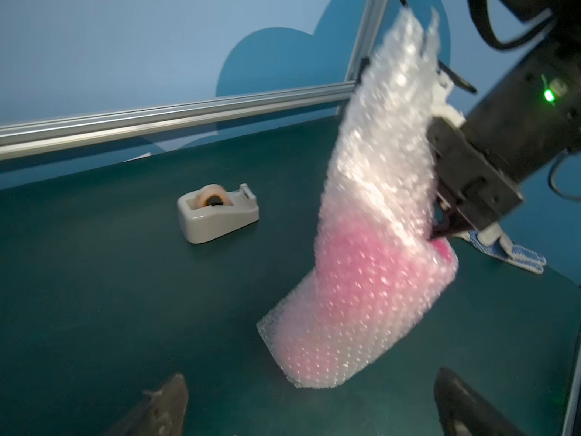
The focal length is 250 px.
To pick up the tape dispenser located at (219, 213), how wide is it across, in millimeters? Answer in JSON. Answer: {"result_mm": 69}
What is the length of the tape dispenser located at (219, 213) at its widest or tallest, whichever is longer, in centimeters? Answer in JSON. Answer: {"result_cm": 10.7}
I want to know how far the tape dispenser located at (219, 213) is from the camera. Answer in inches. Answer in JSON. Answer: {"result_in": 13.3}
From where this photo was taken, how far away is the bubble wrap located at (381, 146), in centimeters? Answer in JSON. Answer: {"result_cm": 12.6}
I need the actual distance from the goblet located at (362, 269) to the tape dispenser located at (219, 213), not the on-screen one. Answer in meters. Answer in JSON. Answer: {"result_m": 0.252}
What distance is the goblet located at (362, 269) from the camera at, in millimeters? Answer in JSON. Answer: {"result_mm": 141}
